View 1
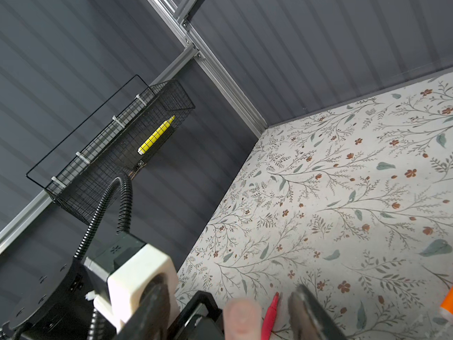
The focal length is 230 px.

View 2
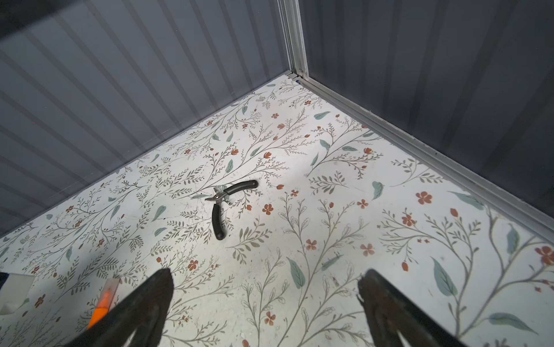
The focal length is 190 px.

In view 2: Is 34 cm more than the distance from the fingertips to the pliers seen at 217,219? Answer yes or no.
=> yes
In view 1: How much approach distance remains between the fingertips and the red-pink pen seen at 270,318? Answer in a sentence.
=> I'd say 16.4 cm.
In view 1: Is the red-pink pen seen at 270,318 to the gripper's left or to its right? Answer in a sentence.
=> It's right for the red-pink pen seen at 270,318.
